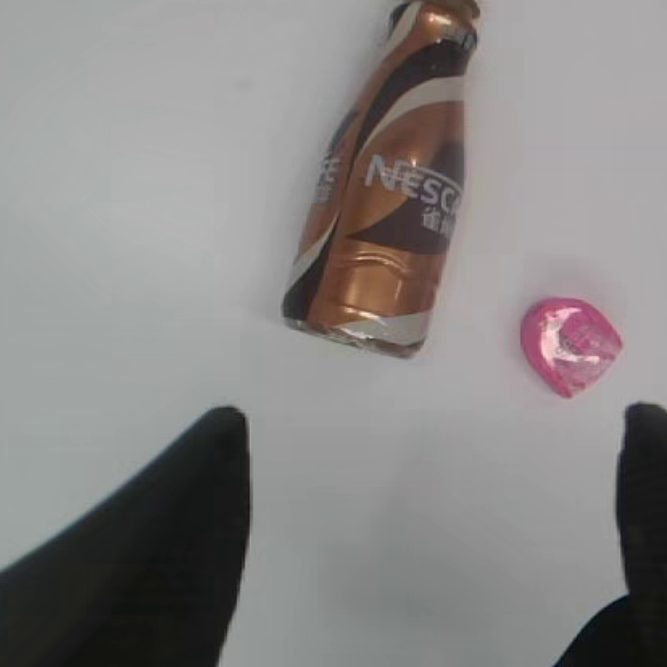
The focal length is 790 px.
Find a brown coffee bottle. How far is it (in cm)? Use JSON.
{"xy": [385, 202], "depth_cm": 28.8}
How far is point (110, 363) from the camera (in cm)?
32.5
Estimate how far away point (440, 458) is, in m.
0.343
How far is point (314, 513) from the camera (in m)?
0.333
